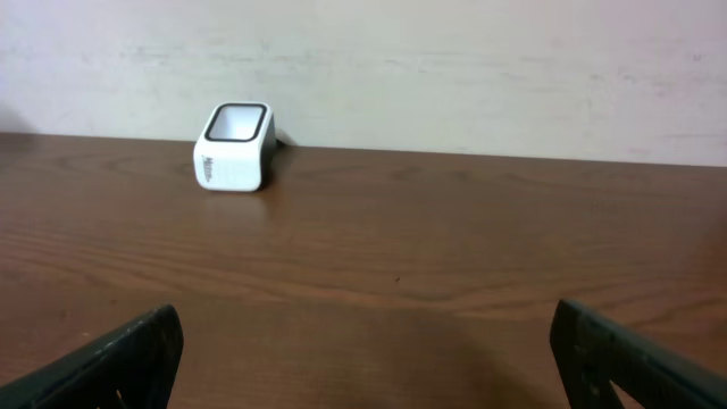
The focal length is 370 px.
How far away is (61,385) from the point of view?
0.200 ft

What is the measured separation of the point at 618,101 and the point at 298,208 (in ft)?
1.55

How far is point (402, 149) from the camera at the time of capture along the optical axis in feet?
1.95

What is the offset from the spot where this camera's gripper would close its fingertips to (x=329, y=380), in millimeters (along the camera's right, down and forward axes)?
(-21, 91, 166)

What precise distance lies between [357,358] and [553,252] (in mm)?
237

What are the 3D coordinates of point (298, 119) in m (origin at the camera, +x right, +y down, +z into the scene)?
(-0.099, -0.133, 0.590)

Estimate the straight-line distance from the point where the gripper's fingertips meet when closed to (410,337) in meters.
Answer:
0.21

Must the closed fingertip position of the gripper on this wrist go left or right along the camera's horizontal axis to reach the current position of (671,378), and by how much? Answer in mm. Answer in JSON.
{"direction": "right", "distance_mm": 51}

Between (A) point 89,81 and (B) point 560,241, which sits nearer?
(B) point 560,241

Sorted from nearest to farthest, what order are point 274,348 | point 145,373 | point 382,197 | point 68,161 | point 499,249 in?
1. point 145,373
2. point 274,348
3. point 499,249
4. point 382,197
5. point 68,161

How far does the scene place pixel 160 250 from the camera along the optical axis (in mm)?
386

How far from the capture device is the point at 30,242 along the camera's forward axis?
1.306 ft

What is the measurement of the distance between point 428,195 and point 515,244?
0.13 m

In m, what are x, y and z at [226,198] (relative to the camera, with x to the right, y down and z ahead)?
(-0.173, -0.006, 0.477)

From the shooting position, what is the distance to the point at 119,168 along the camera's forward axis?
552 millimetres

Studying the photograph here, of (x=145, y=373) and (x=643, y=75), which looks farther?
(x=643, y=75)

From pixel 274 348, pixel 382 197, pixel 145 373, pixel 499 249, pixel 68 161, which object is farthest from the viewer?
pixel 68 161

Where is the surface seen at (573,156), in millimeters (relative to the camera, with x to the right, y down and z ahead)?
(329, -72, 567)

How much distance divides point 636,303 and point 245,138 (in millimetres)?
453

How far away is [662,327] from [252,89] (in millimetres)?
569

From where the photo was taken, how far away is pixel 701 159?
54.7cm

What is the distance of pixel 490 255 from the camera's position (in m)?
0.38

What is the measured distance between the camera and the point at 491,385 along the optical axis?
0.839 ft

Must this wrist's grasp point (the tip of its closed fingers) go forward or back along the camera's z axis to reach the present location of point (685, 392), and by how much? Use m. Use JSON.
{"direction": "back", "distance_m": 0.038}

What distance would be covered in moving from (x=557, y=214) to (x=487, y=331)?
0.712ft

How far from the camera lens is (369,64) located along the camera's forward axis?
53.2 centimetres

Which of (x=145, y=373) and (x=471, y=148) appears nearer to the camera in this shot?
(x=145, y=373)
